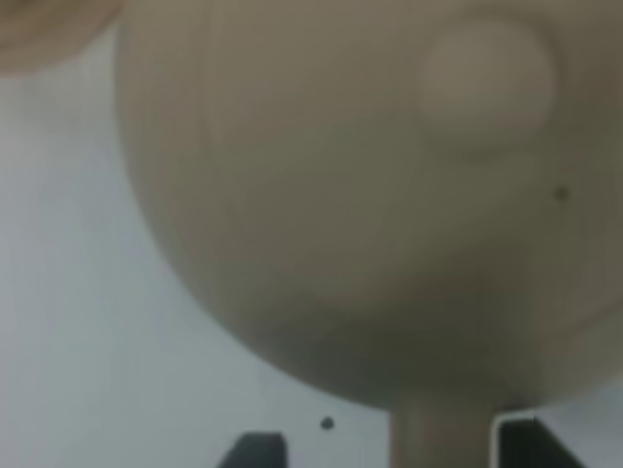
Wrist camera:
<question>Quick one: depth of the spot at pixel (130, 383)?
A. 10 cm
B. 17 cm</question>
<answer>B. 17 cm</answer>
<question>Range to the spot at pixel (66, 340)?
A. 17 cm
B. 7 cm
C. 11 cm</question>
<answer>A. 17 cm</answer>
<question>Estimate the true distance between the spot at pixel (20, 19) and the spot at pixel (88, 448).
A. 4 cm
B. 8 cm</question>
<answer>B. 8 cm</answer>
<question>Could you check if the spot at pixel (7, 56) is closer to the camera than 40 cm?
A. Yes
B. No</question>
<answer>A. Yes</answer>
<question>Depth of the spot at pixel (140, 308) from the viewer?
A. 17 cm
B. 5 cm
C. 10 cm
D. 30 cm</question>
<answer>A. 17 cm</answer>
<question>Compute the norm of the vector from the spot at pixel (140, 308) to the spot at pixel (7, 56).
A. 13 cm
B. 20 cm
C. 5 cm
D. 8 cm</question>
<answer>C. 5 cm</answer>
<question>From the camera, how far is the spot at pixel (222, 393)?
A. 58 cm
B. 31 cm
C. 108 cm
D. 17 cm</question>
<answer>D. 17 cm</answer>
